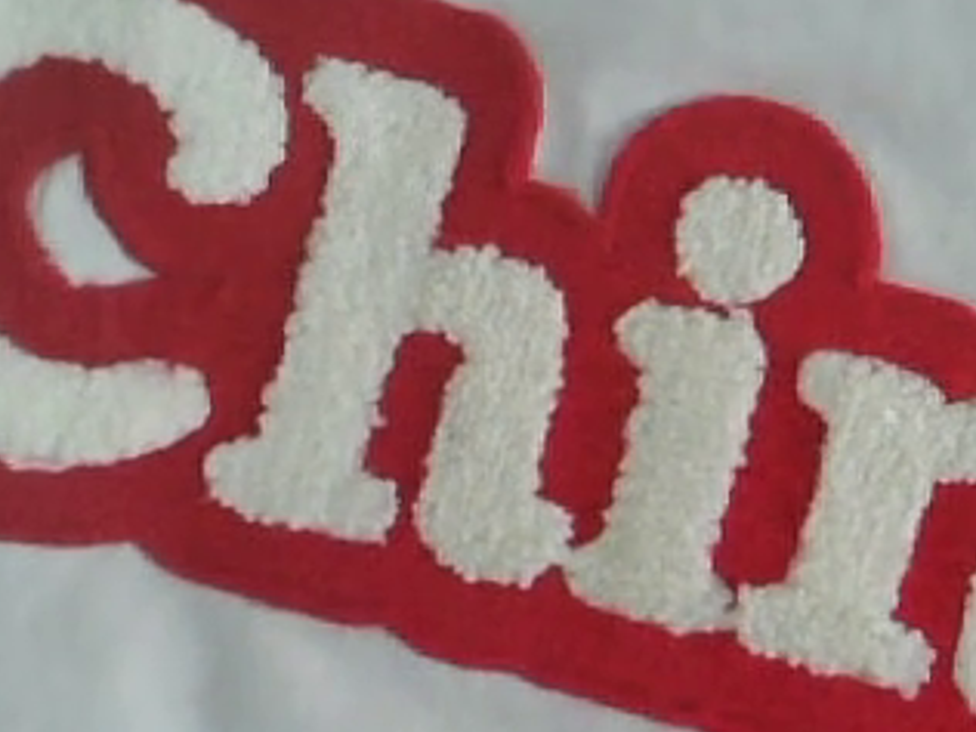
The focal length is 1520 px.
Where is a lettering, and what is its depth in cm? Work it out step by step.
Location: (715, 452)
Edges: (663, 718), (833, 134)
Span in pixels = sqrt((833 - 663)**2 + (718 - 134)**2) = 608 px
True span ~ 8.4 cm
Depth = focal length * true span / span in pixels = 1520 * 8.4 / 608 = 21.0 cm
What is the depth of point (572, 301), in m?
0.212
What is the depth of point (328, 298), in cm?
21.1
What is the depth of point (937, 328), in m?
0.211
